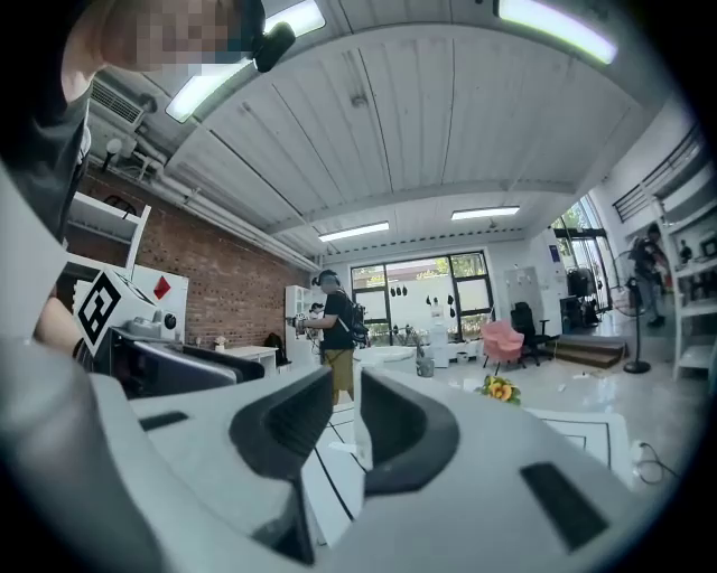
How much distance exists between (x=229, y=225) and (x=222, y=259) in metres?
0.52

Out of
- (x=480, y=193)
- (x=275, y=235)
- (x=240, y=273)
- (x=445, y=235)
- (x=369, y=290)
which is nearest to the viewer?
(x=480, y=193)

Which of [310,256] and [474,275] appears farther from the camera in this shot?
[310,256]

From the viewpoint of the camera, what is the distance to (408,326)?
3924 mm

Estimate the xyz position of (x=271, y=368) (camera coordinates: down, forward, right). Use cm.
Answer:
(124.6, 228.5, -118.3)

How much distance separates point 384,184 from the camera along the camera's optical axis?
2.07 m

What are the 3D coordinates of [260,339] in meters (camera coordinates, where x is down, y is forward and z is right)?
(0.945, 2.735, -1.588)

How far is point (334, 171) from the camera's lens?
1.85 meters

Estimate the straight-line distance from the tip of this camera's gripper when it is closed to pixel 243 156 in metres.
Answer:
2.32

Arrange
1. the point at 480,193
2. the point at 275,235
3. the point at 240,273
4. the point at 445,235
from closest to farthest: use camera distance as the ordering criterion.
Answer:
the point at 480,193 → the point at 240,273 → the point at 275,235 → the point at 445,235

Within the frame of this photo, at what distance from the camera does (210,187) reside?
171.5 centimetres

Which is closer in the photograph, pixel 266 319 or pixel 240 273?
pixel 240 273

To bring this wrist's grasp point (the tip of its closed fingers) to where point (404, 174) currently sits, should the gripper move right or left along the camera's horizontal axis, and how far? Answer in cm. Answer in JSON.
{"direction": "right", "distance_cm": 71.1}

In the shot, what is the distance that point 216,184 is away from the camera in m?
1.70

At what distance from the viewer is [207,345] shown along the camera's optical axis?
179.4 cm

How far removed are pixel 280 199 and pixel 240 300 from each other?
1.67 m

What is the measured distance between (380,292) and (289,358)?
2.64 m

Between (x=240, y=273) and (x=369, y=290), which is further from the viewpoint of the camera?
(x=369, y=290)

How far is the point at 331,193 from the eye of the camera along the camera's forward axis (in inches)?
87.61

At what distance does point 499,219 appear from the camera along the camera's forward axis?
271.4 centimetres

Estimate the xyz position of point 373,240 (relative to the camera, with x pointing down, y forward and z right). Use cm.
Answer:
(-105.5, 373.6, 53.2)

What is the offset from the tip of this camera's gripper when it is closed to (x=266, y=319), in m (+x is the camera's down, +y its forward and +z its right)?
(0.563, 2.835, -1.556)

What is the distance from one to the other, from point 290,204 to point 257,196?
0.51 metres

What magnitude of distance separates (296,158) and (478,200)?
2.84 meters

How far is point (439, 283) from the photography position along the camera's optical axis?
3824mm

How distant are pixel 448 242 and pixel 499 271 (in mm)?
1386

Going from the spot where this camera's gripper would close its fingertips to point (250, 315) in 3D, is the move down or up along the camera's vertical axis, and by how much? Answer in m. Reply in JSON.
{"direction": "down", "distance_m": 0.429}
